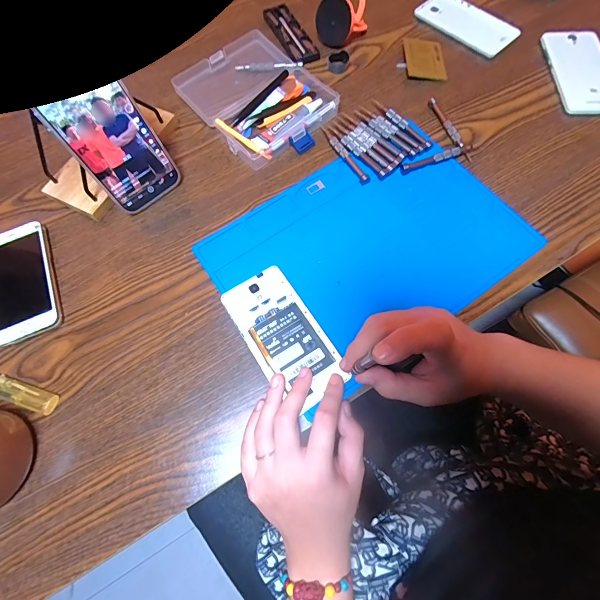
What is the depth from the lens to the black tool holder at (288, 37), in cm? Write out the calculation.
Edge pixels: (272, 7), (310, 63)
True size across the view ≈ 10.1 cm
Size in pixels = √((310 − 272)² + (63 − 7)²) = 68 px
Focal length ≈ 330 px
Depth = focal length × true size / size in pixels = 330 × 10.1 / 68 = 49.0 cm
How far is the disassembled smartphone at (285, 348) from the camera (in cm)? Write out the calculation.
Edge pixels: (237, 285), (319, 402)
True size across the view ≈ 14.2 cm
Size in pixels = √((319 − 237)² + (402 − 285)²) = 143 px
Depth = focal length × true size / size in pixels = 330 × 14.2 / 143 = 32.8 cm
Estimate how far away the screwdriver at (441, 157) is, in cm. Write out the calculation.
Edge pixels: (401, 167), (467, 154)
True size across the view ≈ 8.3 cm
Size in pixels = √((467 − 401)² + (167 − 154)²) = 67 px
Depth = focal length × true size / size in pixels = 330 × 8.3 / 67 = 40.9 cm
